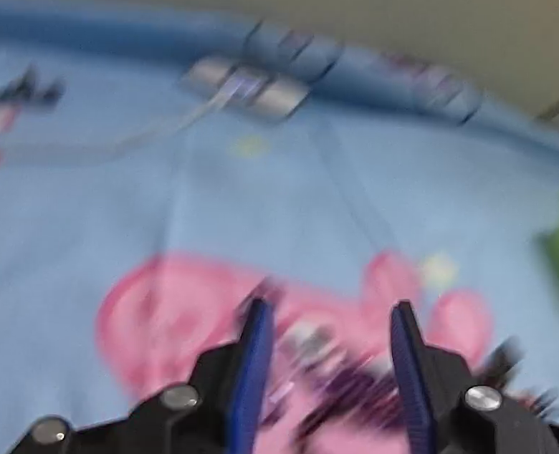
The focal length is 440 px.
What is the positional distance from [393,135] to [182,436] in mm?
351

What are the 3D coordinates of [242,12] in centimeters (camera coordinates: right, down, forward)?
(-3.7, -19.1, 36.2)

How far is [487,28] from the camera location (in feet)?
1.23

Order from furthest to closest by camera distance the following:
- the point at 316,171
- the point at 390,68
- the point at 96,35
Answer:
the point at 390,68
the point at 96,35
the point at 316,171

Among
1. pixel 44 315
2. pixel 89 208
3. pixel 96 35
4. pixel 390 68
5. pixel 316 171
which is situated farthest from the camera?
pixel 390 68

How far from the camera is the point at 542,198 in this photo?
38.8 centimetres

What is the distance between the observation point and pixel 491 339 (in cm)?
24.1

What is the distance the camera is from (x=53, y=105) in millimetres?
290

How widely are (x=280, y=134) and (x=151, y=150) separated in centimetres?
10.3

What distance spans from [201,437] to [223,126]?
27.6 centimetres

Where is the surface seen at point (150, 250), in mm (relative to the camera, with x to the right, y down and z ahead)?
(-68, 13, 227)

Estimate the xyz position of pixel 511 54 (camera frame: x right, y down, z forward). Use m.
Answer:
(0.242, -0.183, 0.396)

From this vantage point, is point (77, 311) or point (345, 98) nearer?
point (77, 311)

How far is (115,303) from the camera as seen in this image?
20.0 centimetres

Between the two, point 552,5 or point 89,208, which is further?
point 552,5

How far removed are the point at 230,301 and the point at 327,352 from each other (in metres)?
0.06

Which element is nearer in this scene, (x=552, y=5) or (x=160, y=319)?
(x=160, y=319)

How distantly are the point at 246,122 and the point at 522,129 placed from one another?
294 millimetres

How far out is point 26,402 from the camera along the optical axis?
153 millimetres

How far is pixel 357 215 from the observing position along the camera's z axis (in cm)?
29.2

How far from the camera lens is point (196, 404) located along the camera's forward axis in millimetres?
77

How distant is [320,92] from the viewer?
0.39 metres

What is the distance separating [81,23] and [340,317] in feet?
1.06
